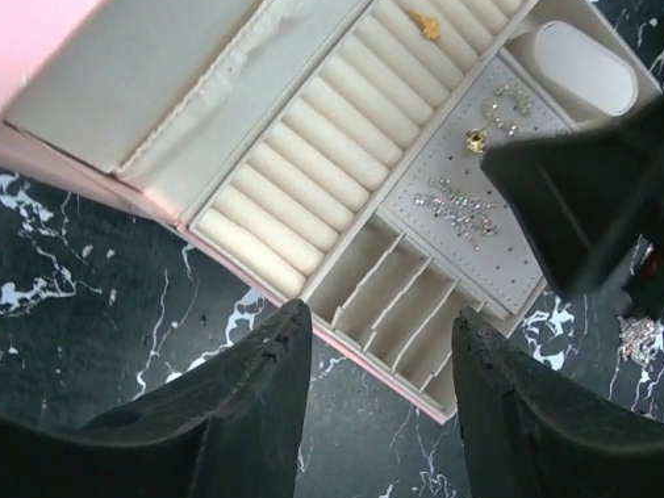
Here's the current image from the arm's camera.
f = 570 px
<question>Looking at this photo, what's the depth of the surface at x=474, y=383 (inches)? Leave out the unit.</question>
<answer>4.2</answer>
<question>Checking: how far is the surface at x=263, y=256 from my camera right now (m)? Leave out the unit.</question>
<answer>0.277</answer>
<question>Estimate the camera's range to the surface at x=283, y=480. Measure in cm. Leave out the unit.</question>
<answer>11.2</answer>
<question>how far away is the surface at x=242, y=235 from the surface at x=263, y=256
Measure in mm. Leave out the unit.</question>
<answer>14</answer>
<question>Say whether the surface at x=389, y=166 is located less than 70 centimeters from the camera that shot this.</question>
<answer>yes</answer>
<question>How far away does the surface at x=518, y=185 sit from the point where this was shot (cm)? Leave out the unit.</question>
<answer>22.3</answer>
